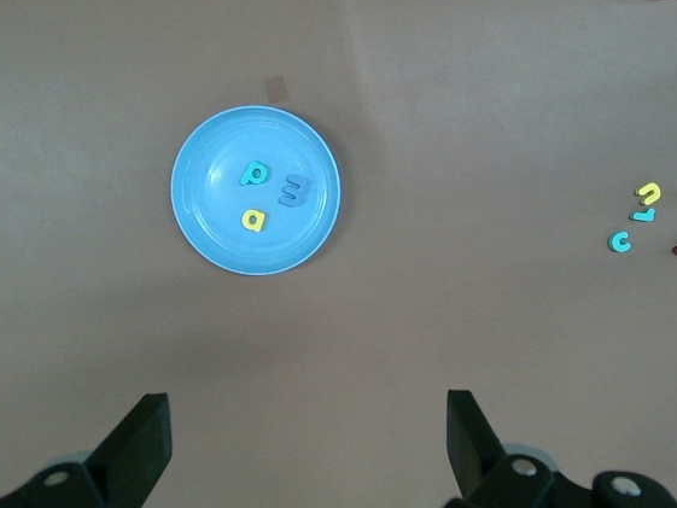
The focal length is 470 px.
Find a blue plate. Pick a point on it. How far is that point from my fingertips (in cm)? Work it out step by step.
Where the fingertips would meet: pixel (311, 400), depth ≈ 16.4 cm
Blue plate: pixel (255, 182), depth ≈ 56.1 cm
Ahead = object depth - fingertip depth = 56.1 - 16.4 = 39.7 cm
Right of the fingertips ≈ -9.2 cm
Down from the fingertips ≈ -11.1 cm
Straight-line distance = √(ahead² + right² + down²) = √(39.7² + (-9.2)² + (-11.1)²) = 42.2 cm
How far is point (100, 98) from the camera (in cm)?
55.4
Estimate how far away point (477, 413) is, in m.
0.132
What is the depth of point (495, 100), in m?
0.562
